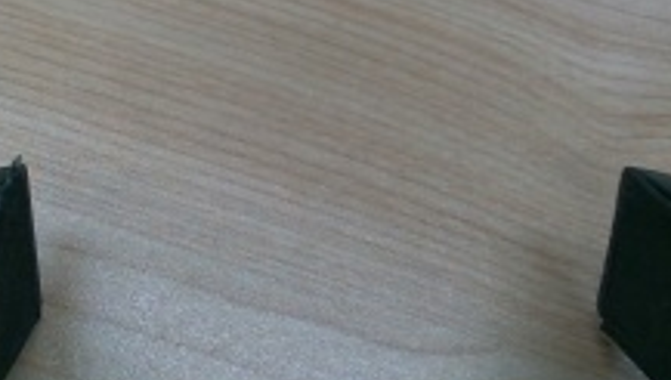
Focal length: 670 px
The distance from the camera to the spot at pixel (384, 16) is 12.7 centimetres.
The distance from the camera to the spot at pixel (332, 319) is 10.2 centimetres.
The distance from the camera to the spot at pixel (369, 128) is 11.7 centimetres.
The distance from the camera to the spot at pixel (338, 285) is 10.5 centimetres.
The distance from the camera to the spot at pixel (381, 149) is 11.6 centimetres.
